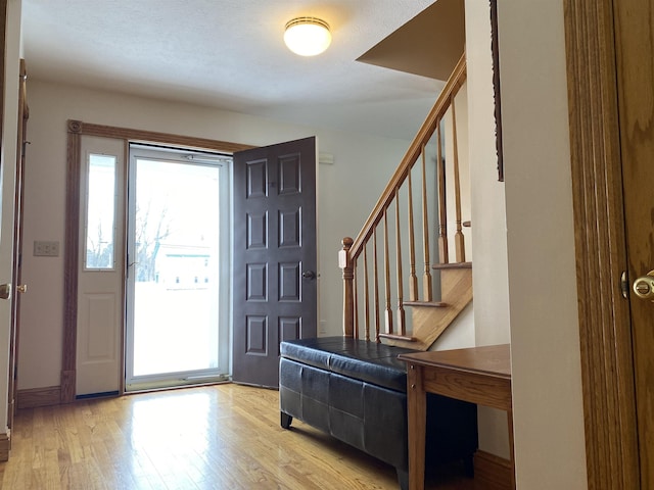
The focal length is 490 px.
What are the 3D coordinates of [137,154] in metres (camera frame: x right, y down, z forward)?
(-1.55, -0.74, 4.02)

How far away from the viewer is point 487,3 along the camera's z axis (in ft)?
6.77

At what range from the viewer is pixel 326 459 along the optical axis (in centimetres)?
233

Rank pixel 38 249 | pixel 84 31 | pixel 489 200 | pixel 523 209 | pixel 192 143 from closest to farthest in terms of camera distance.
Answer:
pixel 523 209
pixel 489 200
pixel 84 31
pixel 38 249
pixel 192 143

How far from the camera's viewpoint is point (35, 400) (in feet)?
11.1

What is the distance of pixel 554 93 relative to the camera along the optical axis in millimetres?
981

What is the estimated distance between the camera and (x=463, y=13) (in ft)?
9.96

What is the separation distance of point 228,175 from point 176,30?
1.69 metres

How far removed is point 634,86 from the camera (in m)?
0.86

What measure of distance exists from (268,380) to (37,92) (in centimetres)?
277

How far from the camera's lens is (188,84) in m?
3.69

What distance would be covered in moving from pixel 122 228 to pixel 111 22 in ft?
5.13

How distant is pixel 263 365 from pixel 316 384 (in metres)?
1.58

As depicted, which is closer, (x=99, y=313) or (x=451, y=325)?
(x=451, y=325)

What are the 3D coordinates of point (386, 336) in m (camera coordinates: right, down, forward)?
(0.33, 0.50, 2.68)

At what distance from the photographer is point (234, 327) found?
165 inches

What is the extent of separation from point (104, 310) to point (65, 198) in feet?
2.87

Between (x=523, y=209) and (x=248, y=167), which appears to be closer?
(x=523, y=209)

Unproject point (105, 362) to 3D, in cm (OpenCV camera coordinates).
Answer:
(-166, 88, 368)

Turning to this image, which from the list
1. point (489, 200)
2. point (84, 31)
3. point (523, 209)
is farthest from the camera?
point (84, 31)

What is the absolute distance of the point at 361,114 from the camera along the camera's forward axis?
4.52 m

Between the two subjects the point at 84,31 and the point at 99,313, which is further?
the point at 99,313

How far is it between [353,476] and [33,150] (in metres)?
3.11
